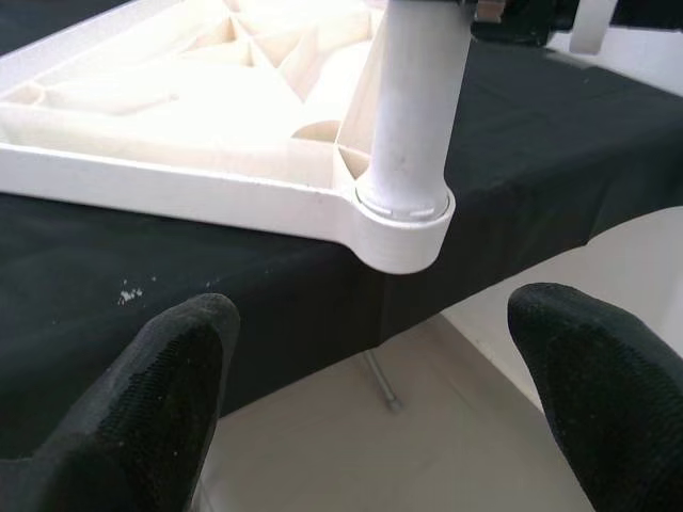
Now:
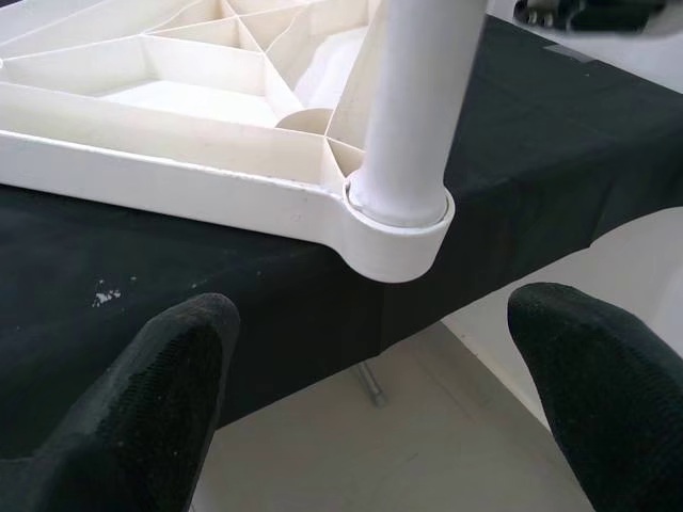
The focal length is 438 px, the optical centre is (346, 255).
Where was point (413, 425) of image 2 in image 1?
[426, 427]
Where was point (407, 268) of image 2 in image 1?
moved
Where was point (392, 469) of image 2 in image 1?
[406, 472]
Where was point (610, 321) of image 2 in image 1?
on the gripper
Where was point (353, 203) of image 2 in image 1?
moved
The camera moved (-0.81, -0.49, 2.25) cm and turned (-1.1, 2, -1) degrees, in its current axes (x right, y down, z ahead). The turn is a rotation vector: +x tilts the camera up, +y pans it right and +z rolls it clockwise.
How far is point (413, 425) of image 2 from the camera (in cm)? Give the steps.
Match in image 1: (426, 427)
Lens distortion: small
With the camera's turn undone = (426, 427) rotated by (1.1, -2, 1) degrees = (407, 418)
Parallax in y = 418 - 425 = -7 px, too small to triangulate
Depth: about 87.0 cm
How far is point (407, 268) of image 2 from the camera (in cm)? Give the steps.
Match in image 1: it moved, so can't triangulate
Depth: about 23.8 cm
